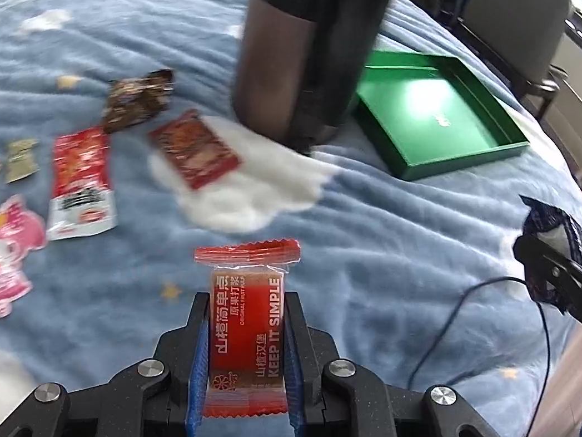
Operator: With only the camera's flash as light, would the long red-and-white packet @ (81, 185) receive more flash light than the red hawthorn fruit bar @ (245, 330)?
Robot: no
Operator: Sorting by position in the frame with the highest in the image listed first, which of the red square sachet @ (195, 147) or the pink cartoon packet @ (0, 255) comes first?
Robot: the red square sachet
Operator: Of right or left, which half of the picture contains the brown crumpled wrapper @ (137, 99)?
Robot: left
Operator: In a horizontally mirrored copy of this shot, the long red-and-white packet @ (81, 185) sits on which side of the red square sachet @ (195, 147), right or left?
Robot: right
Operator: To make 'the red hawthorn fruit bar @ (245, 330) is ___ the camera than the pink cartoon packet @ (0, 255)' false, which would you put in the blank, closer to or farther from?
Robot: farther from
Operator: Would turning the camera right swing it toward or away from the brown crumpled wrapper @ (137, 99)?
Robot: away from
